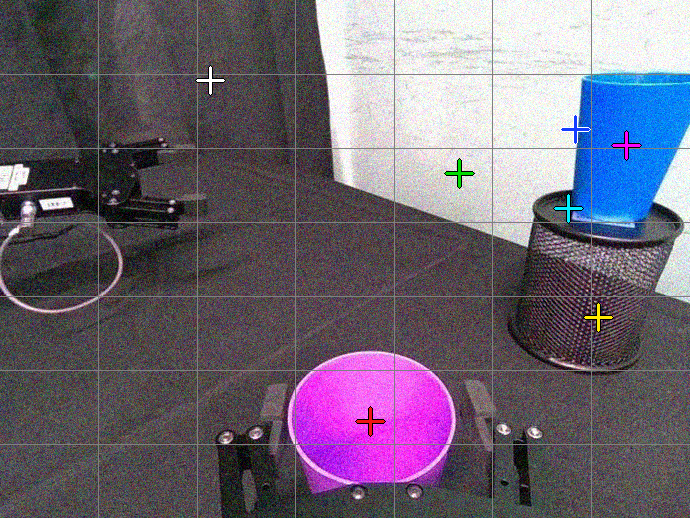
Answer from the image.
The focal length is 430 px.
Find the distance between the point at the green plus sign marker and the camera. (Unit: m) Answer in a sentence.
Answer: The point at the green plus sign marker is at a depth of 0.802 m.
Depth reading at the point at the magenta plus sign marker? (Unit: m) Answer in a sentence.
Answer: The point at the magenta plus sign marker sits 0.237 m from the camera.
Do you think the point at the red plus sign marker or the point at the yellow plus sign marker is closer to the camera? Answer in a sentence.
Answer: Checking the point at the red plus sign marker against the point at the yellow plus sign marker, the one with less depth is the point at the red plus sign marker.
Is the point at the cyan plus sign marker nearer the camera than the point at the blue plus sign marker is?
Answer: yes
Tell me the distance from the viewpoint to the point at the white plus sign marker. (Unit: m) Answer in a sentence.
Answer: Relative to the camera, the point at the white plus sign marker sits at a depth of 0.784 m.
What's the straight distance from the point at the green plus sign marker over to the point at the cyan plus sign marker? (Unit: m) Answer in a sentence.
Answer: Measured point to point, the point at the green plus sign marker and the point at the cyan plus sign marker are 0.534 m apart.
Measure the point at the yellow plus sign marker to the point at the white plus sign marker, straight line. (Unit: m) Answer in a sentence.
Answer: A string stretched from the point at the yellow plus sign marker to the point at the white plus sign marker would measure 0.758 m.
